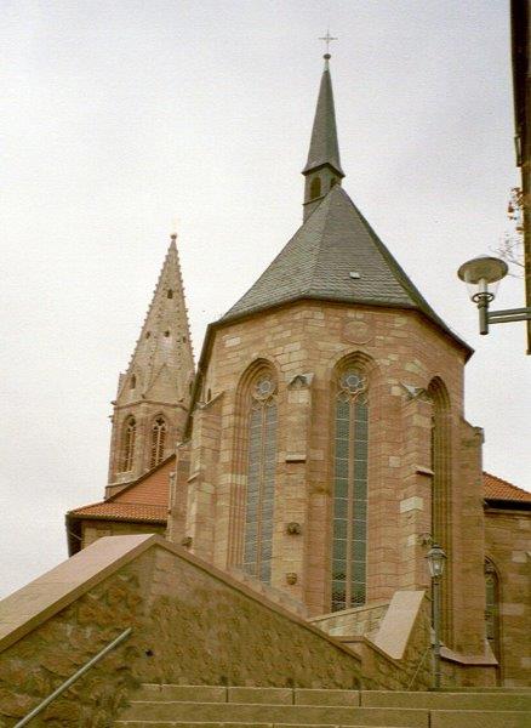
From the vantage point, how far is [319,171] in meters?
32.6

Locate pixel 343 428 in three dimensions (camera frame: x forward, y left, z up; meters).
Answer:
(20.94, -1.70, -1.41)

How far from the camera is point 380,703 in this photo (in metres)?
8.21

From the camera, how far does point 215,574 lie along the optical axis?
344 inches

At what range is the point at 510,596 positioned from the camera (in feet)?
82.9

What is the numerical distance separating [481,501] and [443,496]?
91cm

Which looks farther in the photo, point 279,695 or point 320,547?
point 320,547

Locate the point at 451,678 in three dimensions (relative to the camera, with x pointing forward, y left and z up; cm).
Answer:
(1936, -374, -632)

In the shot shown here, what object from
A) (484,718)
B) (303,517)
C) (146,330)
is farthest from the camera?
(146,330)

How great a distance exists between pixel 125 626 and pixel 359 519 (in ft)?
42.9

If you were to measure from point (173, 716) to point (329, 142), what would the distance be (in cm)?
2855

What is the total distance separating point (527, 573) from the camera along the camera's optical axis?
83.8ft

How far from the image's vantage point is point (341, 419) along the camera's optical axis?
21.0 metres

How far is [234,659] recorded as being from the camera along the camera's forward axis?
880cm

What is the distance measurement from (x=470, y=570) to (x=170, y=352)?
37.0 m

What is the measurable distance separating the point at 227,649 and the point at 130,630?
1.51 m

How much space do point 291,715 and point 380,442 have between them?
1347 centimetres

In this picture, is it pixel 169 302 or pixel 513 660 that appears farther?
pixel 169 302

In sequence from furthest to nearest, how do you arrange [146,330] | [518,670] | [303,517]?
[146,330]
[518,670]
[303,517]

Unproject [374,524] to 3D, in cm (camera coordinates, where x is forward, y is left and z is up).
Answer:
(1992, -224, -332)

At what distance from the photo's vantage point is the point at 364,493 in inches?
802

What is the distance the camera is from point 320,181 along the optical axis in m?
32.3

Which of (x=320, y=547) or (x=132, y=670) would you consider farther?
(x=320, y=547)
